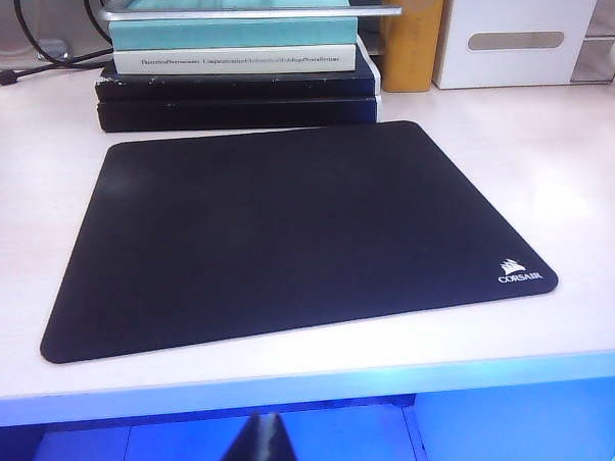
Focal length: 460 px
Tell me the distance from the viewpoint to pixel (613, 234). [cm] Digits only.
34.8
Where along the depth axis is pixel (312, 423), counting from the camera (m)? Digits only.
1.085
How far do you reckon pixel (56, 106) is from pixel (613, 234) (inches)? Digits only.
22.7
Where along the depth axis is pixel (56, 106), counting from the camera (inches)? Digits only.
21.5
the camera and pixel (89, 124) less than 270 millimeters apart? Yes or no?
No.
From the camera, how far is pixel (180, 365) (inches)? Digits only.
10.0
